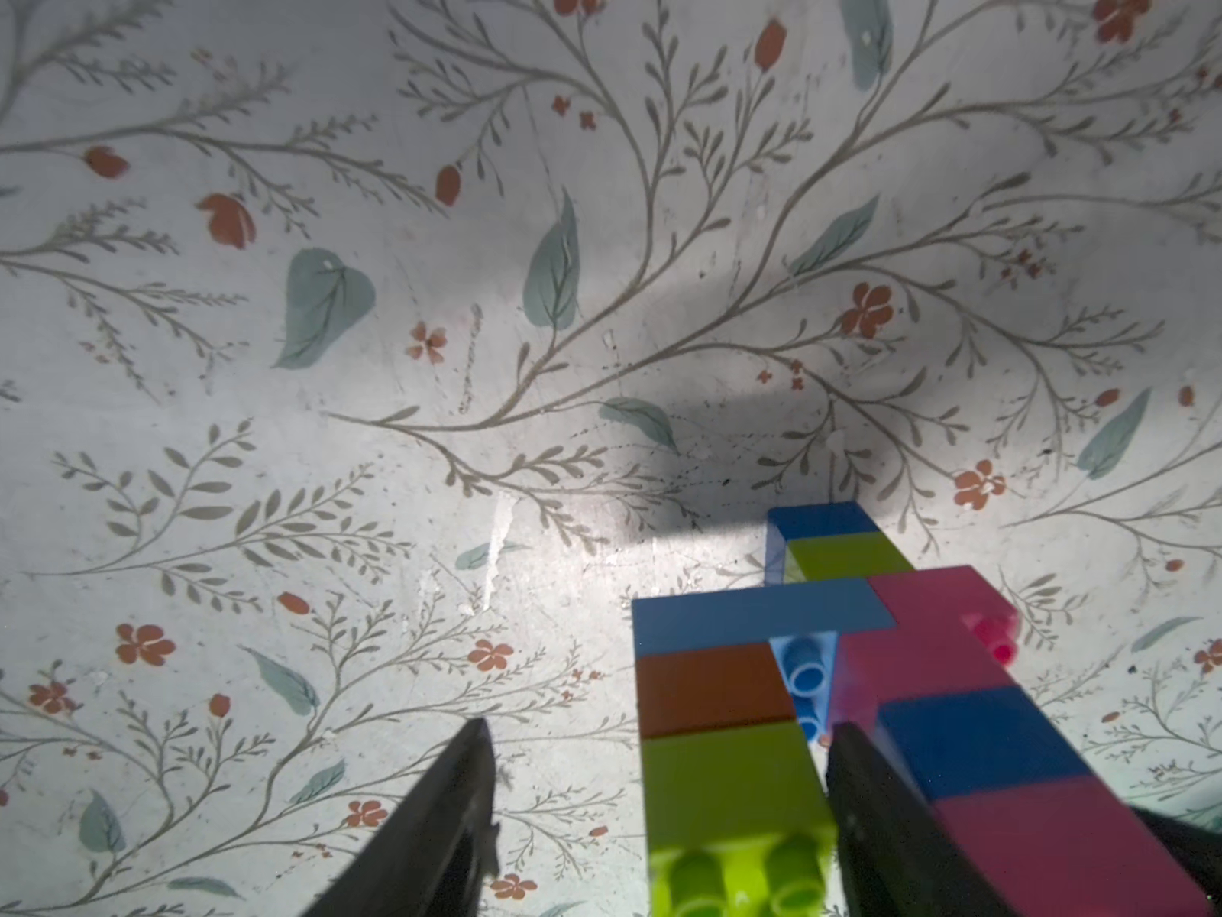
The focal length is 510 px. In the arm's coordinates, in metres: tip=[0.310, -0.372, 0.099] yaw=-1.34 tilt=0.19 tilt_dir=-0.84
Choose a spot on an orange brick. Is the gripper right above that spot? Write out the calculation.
Orange brick: pixel (699, 689)
Where the gripper would land: (678, 750)
Gap right in the image ≈ 0.006 m
Gap up in the image ≈ 0.001 m
Image right, in the arm's axes = (cos(yaw), sin(yaw)) = (cos(-1.34), sin(-1.34)) = (0.229, -0.973)
Image up, in the arm's axes = (-sin(yaw), cos(yaw)) = (0.973, 0.229)
Move = gap right × image right + gap up × image up = 0.006 × (0.229, -0.973) + 0.001 × (0.973, 0.229) = (0.002, -0.006) m
New position = tip + move = (0.310, -0.372) + (0.002, -0.006) = (0.312, -0.378) m
Distance to move = √(0.002² + (-0.006)²) = 0.006 m
Lined up (within 0.02 m)? 0.006 < 0.02, so yes
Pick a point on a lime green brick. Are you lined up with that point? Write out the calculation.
Lime green brick: pixel (740, 823)
Where the gripper would land: (678, 750)
Gap right in the image ≈ 0.008 m
Gap up in the image ≈ -0.001 m
Image right, in the arm's axes = (cos(yaw), sin(yaw)) = (cos(-1.34), sin(-1.34)) = (0.229, -0.973)
Image up, in the arm's axes = (-sin(yaw), cos(yaw)) = (0.973, 0.229)
Move = gap right × image right + gap up × image up = 0.008 × (0.229, -0.973) + (-0.001) × (0.973, 0.229) = (0.001, -0.008) m
New position = tip + move = (0.310, -0.372) + (0.001, -0.008) = (0.311, -0.380) m
Distance to move = √(0.001² + (-0.008)²) = 0.008 m
Lined up (within 0.02 m)? 0.008 < 0.02, so yes
